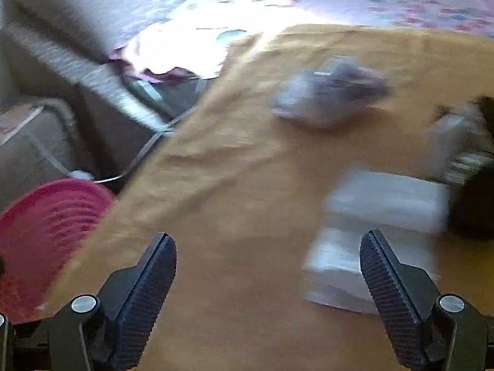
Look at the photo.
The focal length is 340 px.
Based on the photo, the length of the crumpled grey wrapper at pixel (326, 93) is estimated at eighty-eight millimetres.
When the white packet and the table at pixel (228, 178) are compared by camera distance, the farther is the table.
From the table to the white wrapper at pixel (343, 271) it is one hundred eight millimetres.
